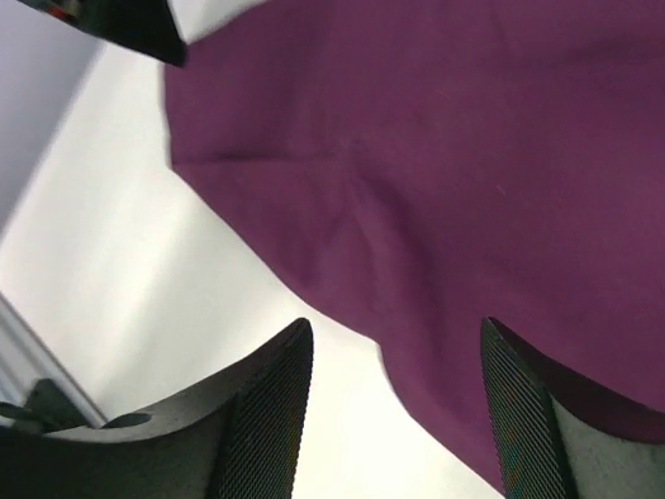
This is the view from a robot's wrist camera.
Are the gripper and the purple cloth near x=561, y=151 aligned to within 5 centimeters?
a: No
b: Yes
a
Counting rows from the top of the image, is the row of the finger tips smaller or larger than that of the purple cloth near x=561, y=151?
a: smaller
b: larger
b
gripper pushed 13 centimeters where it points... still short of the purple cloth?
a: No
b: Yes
b
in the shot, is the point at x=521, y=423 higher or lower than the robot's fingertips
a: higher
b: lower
b
